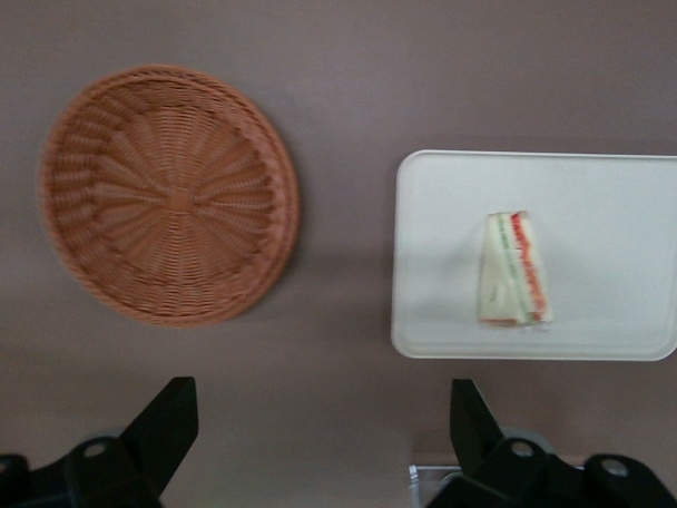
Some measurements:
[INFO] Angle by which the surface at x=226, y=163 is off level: 1 deg
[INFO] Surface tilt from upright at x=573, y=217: 90 deg
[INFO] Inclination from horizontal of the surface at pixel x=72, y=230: 57 deg
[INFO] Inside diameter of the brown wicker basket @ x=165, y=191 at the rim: 274 millimetres
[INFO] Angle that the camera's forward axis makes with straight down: 12 deg
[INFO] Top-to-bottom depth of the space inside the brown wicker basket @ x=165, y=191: 47 millimetres
